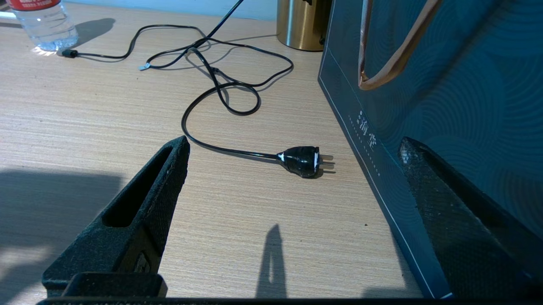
how far away is the two-pin plug seen at (303,161) from the camera in this shot
(a) 8 centimeters
(b) 15 centimeters
(c) 29 centimeters
(d) 4 centimeters
=> c
farther from camera: pixel (398,43) or pixel (264,150)?
(a) pixel (398,43)
(b) pixel (264,150)
=> b
How far would I have to move to get from the two-pin plug seen at (303,161) to pixel (379,286) in a straight line?
(a) 9 centimeters
(b) 13 centimeters
=> b
Is pixel (301,184) at a shallower depth than pixel (415,229)?
(a) No
(b) Yes
=> a
Estimate how far from the lens pixel (379,286) is.
(a) 15 centimeters
(b) 34 centimeters
(c) 22 centimeters
(d) 50 centimeters
=> c
distance from pixel (415,229) to pixel (398,43)?
(a) 15 centimeters
(b) 52 centimeters
(c) 96 centimeters
(d) 28 centimeters
=> a
I want the one farther from the camera, pixel (206,121) or pixel (139,239).
(a) pixel (139,239)
(b) pixel (206,121)
=> b
